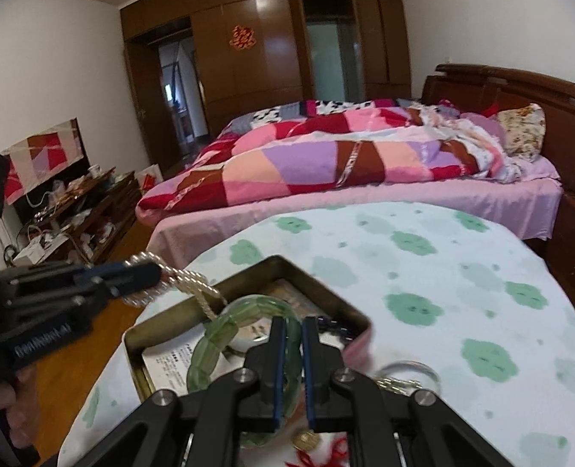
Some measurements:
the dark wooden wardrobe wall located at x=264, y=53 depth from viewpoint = 2.60 meters
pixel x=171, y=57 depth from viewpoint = 3.28 meters
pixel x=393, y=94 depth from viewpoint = 2.84 meters
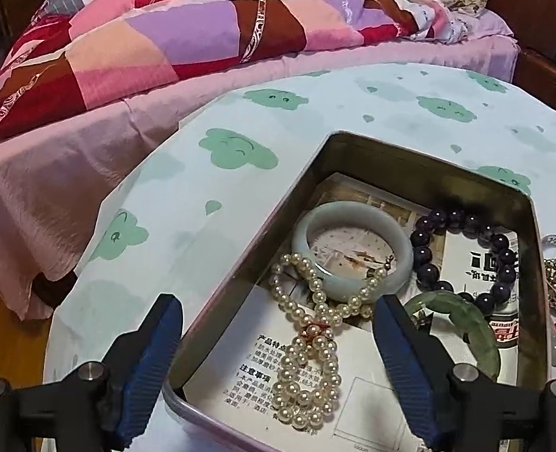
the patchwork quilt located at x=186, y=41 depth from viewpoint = 0.69 meters
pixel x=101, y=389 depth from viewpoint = 0.07 meters
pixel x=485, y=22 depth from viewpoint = 1.14 meters
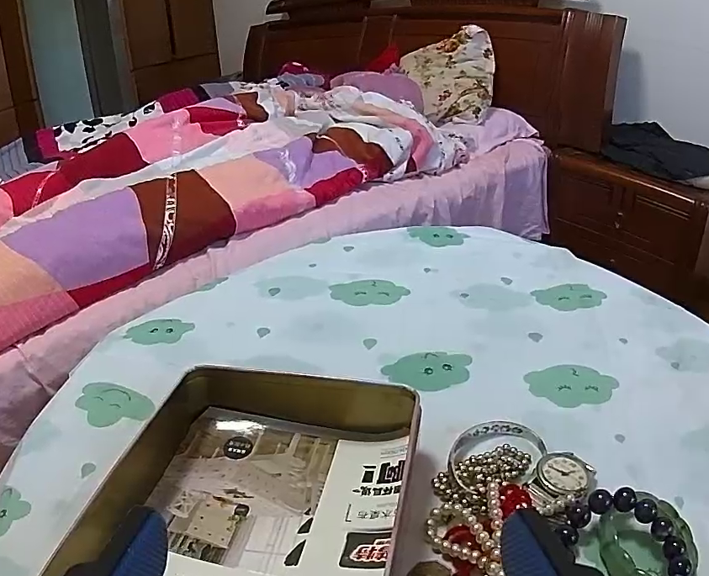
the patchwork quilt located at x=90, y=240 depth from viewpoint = 0.82 meters
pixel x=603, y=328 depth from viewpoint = 0.40 meters
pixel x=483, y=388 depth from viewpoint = 0.35 meters
